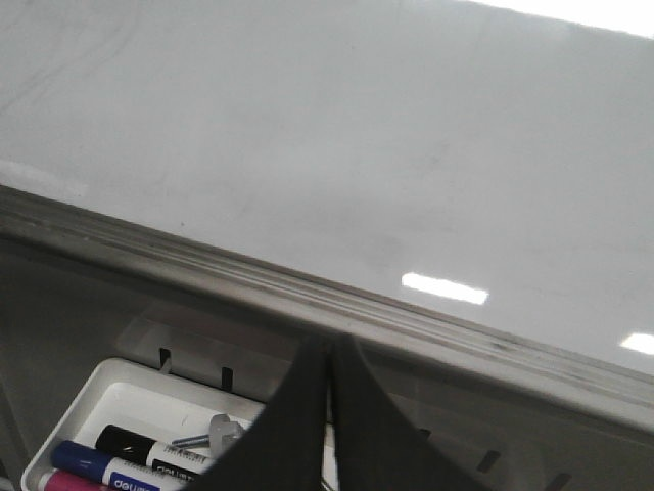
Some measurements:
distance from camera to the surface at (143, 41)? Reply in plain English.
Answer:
Looks like 20.5 cm.
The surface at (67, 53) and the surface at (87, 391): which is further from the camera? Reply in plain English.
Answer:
The surface at (87, 391) is deeper.
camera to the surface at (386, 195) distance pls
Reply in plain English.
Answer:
Depth: 19.4 cm.
